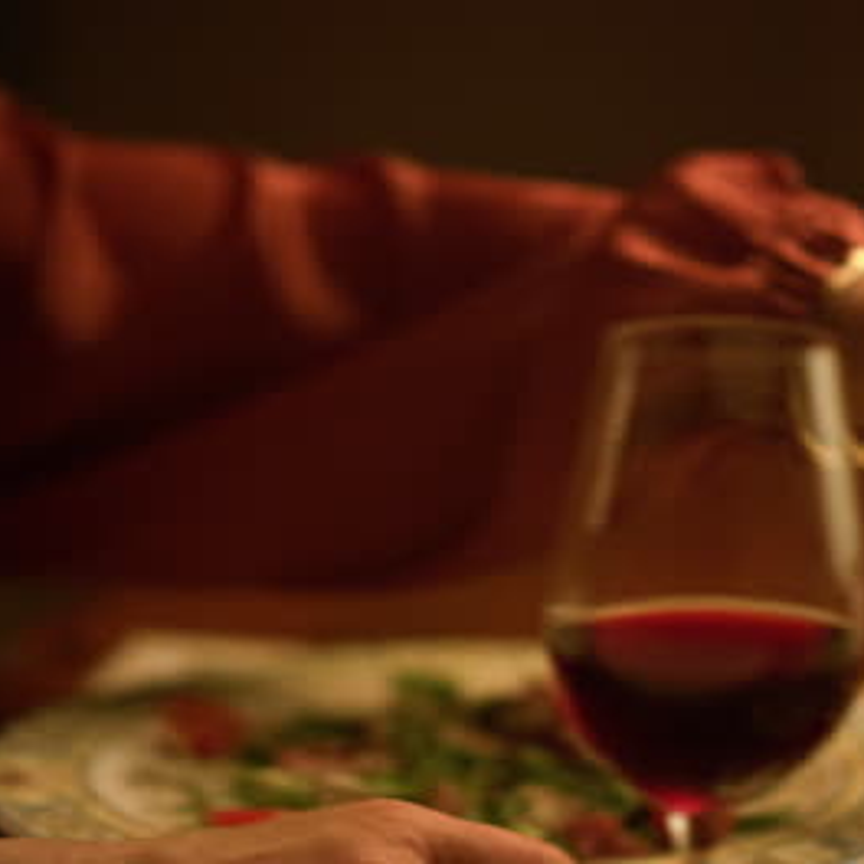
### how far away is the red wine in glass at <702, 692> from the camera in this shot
725 millimetres.

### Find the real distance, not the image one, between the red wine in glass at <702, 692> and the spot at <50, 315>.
Straight line: 413 millimetres.

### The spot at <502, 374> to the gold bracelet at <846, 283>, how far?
Approximately 183 millimetres.

